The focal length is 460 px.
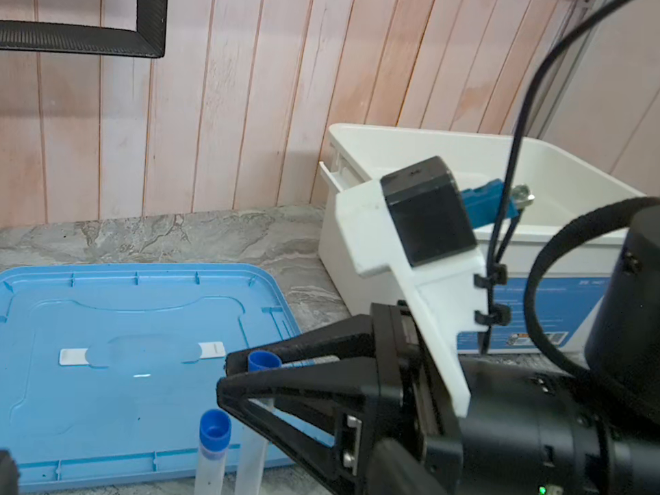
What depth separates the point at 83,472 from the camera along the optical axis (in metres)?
0.33

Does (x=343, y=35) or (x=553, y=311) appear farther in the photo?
(x=343, y=35)

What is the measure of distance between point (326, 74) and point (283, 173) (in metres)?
0.15

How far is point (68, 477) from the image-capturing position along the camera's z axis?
32.7 cm

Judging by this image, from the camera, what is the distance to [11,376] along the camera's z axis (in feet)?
1.20

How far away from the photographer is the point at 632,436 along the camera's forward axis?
22.5 centimetres

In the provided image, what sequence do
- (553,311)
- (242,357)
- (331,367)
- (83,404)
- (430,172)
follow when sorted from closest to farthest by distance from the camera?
(430,172) < (331,367) < (242,357) < (83,404) < (553,311)

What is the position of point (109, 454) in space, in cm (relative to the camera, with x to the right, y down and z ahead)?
(-17.7, 15.8, 35.0)

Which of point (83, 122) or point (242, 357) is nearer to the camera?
point (242, 357)

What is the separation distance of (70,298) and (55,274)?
0.04 m

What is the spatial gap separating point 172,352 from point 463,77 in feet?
2.15

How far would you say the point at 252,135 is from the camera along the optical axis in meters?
0.68

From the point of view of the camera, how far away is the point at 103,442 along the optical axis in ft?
1.17

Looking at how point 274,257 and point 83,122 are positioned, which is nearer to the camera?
point 83,122

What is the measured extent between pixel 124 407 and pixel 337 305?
291mm

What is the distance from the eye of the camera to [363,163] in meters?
0.52

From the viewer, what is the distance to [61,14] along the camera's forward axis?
1.467 ft

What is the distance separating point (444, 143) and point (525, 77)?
341 millimetres

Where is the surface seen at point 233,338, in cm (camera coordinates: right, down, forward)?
(-10.5, 9.2, 49.4)

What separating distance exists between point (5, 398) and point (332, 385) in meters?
0.31

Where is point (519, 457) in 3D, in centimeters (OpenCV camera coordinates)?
(7.0, 7.7, 22.2)

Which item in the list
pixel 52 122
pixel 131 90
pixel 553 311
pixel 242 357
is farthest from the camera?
pixel 553 311

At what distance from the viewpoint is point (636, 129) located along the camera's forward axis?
0.87 metres
